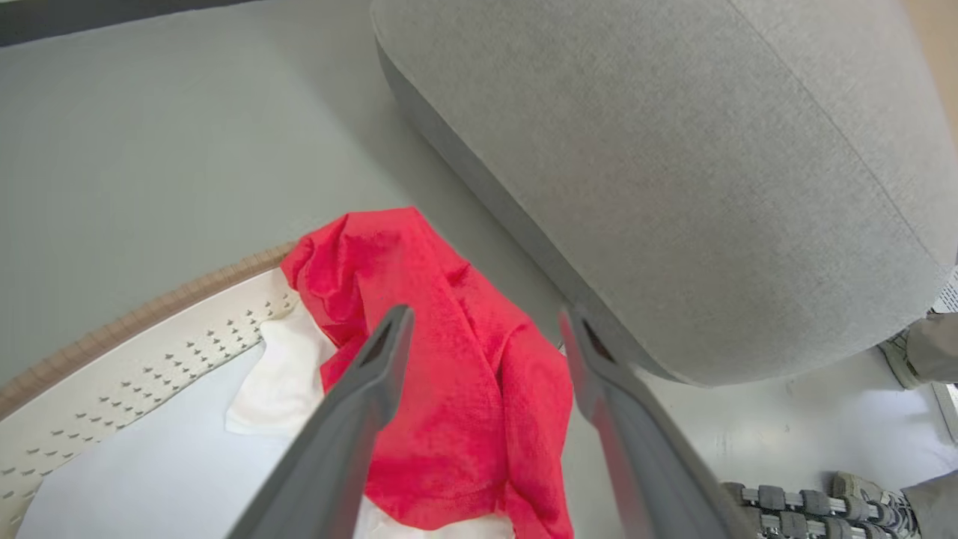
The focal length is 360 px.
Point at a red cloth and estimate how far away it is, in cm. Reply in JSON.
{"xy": [467, 451], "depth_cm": 18.4}
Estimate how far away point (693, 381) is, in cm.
38.2
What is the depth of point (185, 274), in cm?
31.4
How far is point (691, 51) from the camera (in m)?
0.231
